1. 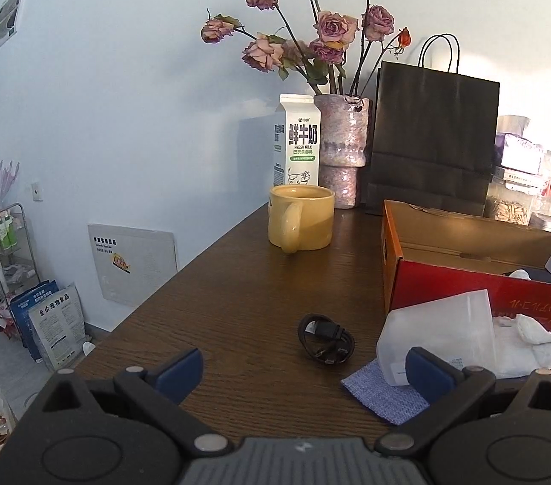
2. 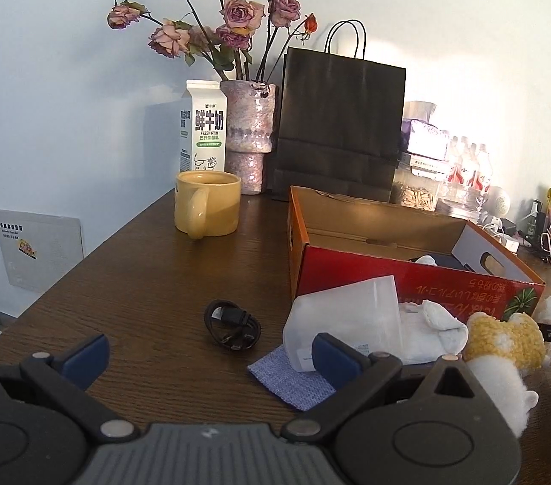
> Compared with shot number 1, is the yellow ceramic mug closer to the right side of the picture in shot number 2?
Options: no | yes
no
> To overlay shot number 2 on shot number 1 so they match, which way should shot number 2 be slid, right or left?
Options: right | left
right
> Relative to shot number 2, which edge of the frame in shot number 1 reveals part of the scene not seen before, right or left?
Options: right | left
left
